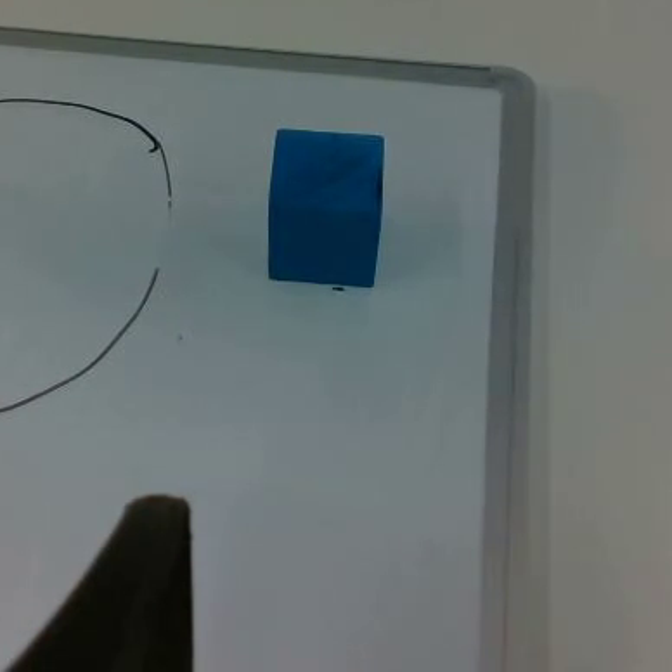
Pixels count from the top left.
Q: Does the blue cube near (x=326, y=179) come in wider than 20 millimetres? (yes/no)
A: yes
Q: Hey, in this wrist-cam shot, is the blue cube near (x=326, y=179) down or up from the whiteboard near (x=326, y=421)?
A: up
